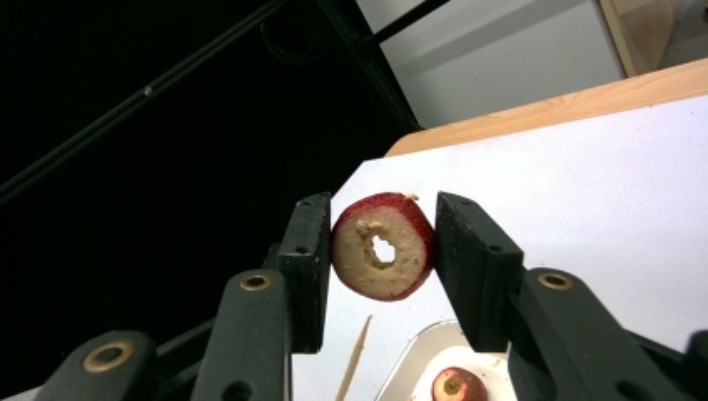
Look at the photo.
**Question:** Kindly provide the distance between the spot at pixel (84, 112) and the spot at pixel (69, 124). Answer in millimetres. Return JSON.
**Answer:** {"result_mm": 54}

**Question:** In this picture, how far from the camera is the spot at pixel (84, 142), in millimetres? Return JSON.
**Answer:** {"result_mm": 1092}

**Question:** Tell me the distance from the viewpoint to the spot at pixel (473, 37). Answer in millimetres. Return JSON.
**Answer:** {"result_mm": 1457}

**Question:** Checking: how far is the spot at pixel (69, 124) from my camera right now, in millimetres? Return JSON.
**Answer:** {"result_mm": 1086}

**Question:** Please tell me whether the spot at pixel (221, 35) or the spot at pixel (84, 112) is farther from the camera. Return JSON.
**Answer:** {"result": "spot at pixel (221, 35)"}

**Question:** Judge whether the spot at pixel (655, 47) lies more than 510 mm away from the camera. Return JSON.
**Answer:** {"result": true}

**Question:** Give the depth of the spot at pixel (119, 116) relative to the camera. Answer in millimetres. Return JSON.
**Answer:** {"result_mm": 1137}

